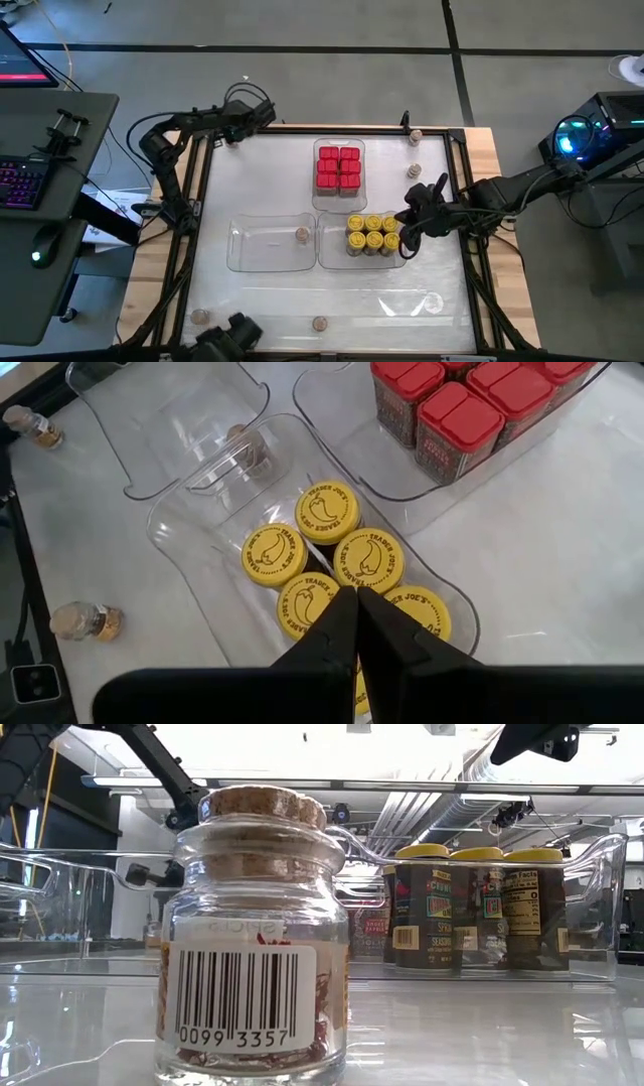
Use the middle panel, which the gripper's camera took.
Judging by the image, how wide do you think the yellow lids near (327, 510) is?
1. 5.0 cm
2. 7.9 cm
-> 1. 5.0 cm
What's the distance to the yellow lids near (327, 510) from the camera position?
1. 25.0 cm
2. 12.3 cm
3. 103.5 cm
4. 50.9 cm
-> 1. 25.0 cm
